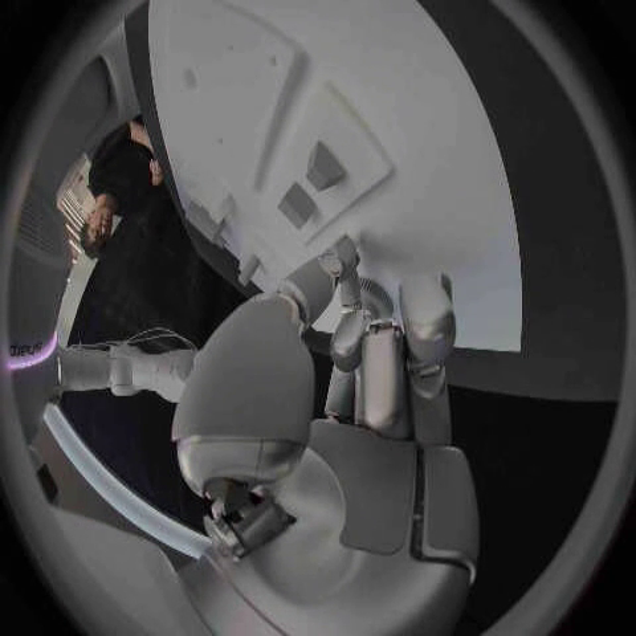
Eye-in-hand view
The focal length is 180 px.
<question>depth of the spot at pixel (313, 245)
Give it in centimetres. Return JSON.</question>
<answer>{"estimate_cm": 17.7}</answer>
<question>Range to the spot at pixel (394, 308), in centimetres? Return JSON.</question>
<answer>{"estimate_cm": 17.7}</answer>
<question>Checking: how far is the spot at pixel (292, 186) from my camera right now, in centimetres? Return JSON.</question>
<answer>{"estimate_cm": 11.2}</answer>
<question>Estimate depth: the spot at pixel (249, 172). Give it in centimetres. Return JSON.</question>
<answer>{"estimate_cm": 12.8}</answer>
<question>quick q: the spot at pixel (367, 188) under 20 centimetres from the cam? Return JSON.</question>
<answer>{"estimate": true}</answer>
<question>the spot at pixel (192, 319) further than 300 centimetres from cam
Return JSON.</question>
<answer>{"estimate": false}</answer>
